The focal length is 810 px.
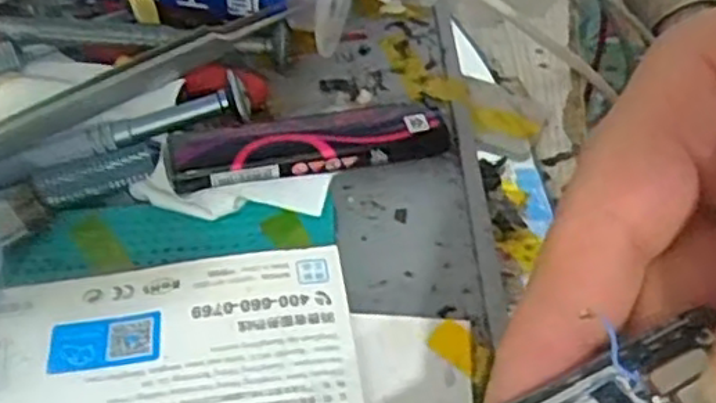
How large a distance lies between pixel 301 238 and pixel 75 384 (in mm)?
69

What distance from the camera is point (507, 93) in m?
0.272

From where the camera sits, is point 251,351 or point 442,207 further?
point 442,207

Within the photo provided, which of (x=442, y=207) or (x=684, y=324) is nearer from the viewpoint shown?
(x=684, y=324)

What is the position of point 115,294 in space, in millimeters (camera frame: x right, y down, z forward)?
(-59, 22, 195)

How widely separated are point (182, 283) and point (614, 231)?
102mm

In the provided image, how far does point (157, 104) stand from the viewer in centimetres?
24.8

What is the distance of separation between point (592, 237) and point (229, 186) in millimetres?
106

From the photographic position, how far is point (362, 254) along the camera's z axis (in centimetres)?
21.7

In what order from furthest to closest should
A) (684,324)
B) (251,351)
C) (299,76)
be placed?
(299,76) > (251,351) > (684,324)

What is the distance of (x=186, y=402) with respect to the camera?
0.569 ft

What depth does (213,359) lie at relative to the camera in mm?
180

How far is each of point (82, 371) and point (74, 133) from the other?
0.085 metres

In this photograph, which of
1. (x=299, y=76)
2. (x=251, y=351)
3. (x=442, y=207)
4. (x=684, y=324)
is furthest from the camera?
(x=299, y=76)

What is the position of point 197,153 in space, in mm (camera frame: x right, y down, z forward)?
(-45, -14, 224)

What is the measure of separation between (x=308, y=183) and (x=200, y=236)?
1.29 inches

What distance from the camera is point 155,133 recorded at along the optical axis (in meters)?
0.239

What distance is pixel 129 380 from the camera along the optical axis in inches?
7.00

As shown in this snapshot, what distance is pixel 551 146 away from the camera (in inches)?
9.98

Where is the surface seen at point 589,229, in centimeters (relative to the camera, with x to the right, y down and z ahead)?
(4.3, 0.5, 15.1)

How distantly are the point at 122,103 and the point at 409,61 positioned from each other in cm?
9.7

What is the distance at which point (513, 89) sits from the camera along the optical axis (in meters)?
0.276

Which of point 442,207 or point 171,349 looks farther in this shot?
point 442,207
